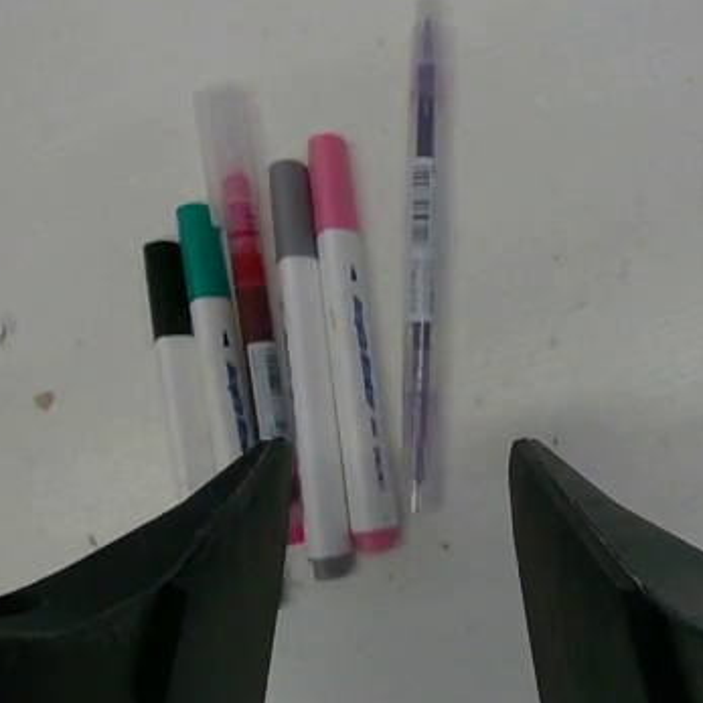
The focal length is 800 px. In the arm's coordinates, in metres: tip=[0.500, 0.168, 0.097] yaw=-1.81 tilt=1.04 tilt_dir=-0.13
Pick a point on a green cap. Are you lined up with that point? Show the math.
Green cap: at (201, 238)
Spot straight below the gripper: (453, 437)
Error right in the image ≈ -0.074 m
Error up in the image ≈ 0.059 m
Image right, in the arm's axes = (cos(yaw), sin(yaw)) = (cos(-1.81), sin(-1.81)) = (-0.237, -0.972)
Image up, in the arm's axes = (-sin(yaw), cos(yaw)) = (0.972, -0.237)
Move = error right × image right + error up × image up = -0.074 × (-0.237, -0.972) + 0.059 × (0.972, -0.237) = (0.075, 0.058) m
Target = tip + move = (0.500, 0.168) + (0.075, 0.058) = (0.575, 0.226) m
Length of the move = √(0.075² + 0.058²) = 0.095 m
Lined up (within 0.02 m)? 0.095 ≥ 0.02, so no
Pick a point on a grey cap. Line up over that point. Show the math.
Grey cap: at (288, 175)
Spot straight below the gripper: (453, 437)
Error right in the image ≈ -0.048 m
Error up in the image ≈ 0.078 m
Image right, in the arm's axes = (cos(yaw), sin(yaw)) = (cos(-1.81), sin(-1.81)) = (-0.237, -0.972)
Image up, in the arm's axes = (-sin(yaw), cos(yaw)) = (0.972, -0.237)
Move = error right × image right + error up × image up = -0.048 × (-0.237, -0.972) + 0.078 × (0.972, -0.237) = (0.087, 0.028) m
Target = tip + move = (0.500, 0.168) + (0.087, 0.028) = (0.587, 0.196) m
Length of the move = √(0.087² + 0.028²) = 0.091 m
Lined up already (within 0.02 m)? 0.091 ≥ 0.02, so no
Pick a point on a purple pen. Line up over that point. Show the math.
Purple pen: at (422, 227)
Spot straight below the gripper: (453, 437)
Error right in the image ≈ -0.009 m
Error up in the image ≈ 0.062 m
Image right, in the arm's axes = (cos(yaw), sin(yaw)) = (cos(-1.81), sin(-1.81)) = (-0.237, -0.972)
Image up, in the arm's axes = (-sin(yaw), cos(yaw)) = (0.972, -0.237)
Move = error right × image right + error up × image up = -0.009 × (-0.237, -0.972) + 0.062 × (0.972, -0.237) = (0.062, -0.006) m
Target = tip + move = (0.500, 0.168) + (0.062, -0.006) = (0.562, 0.162) m
Length of the move = √(0.062² + (-0.006)²) = 0.062 m
Lined up already (within 0.02 m)? 0.062 ≥ 0.02, so no
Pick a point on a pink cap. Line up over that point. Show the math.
Pink cap: at (329, 150)
Spot straight below the gripper: (453, 437)
Error right in the image ≈ -0.035 m
Error up in the image ≈ 0.084 m
Image right, in the arm's axes = (cos(yaw), sin(yaw)) = (cos(-1.81), sin(-1.81)) = (-0.237, -0.972)
Image up, in the arm's axes = (-sin(yaw), cos(yaw)) = (0.972, -0.237)
Move = error right × image right + error up × image up = -0.035 × (-0.237, -0.972) + 0.084 × (0.972, -0.237) = (0.090, 0.014) m
Target = tip + move = (0.500, 0.168) + (0.090, 0.014) = (0.590, 0.182) m
Length of the move = √(0.090² + 0.014²) = 0.091 m
Lined up already (within 0.02 m)? 0.091 ≥ 0.02, so no
